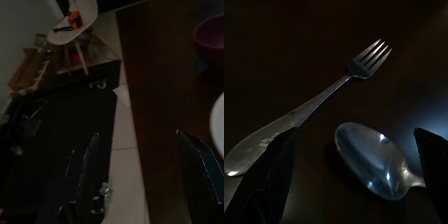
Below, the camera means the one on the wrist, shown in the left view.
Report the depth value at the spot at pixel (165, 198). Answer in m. 0.216 m
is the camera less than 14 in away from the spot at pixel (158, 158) yes
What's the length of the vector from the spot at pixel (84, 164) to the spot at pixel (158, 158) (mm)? 188 mm
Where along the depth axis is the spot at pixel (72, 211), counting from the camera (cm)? 6.6 cm
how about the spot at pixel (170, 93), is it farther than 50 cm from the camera no
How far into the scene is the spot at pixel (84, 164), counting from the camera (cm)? 8.0 cm
